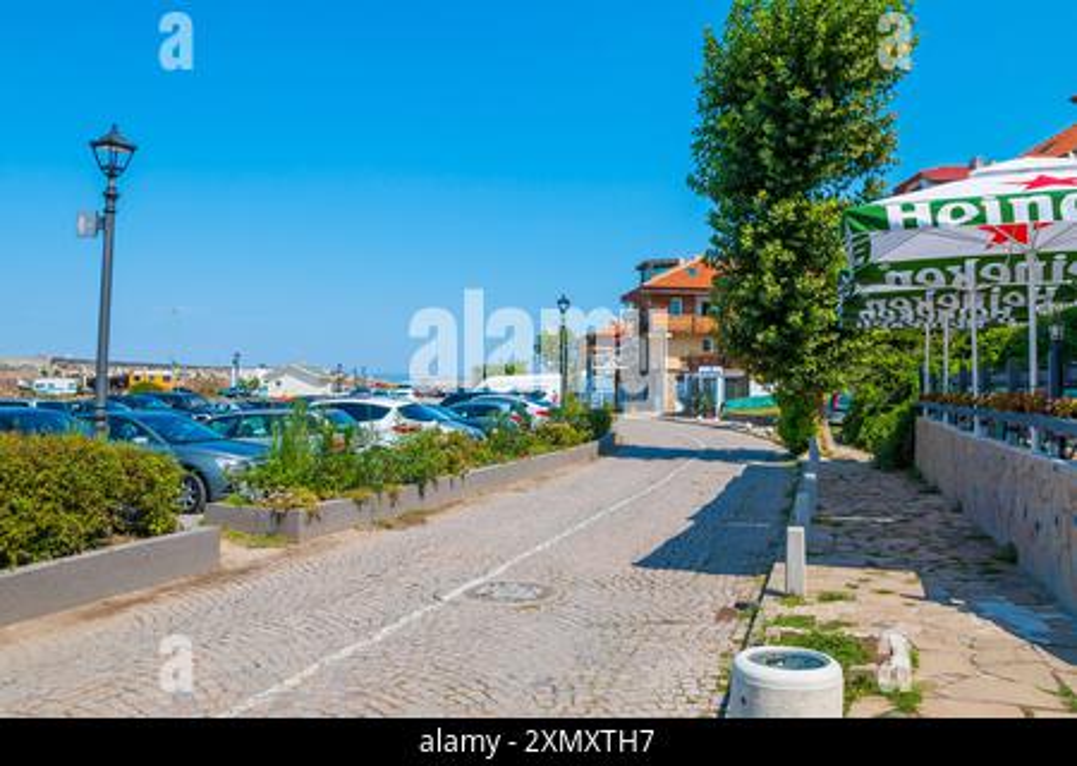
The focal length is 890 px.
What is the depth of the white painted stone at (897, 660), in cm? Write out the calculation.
Endpoints: (895, 629), (895, 692)
Physical span ≈ 38.3 cm
Apparent span = 692 − 629 = 63 px
Depth = focal length × physical span ÷ apparent span = 890 × 38.3 ÷ 63 = 541.1 cm
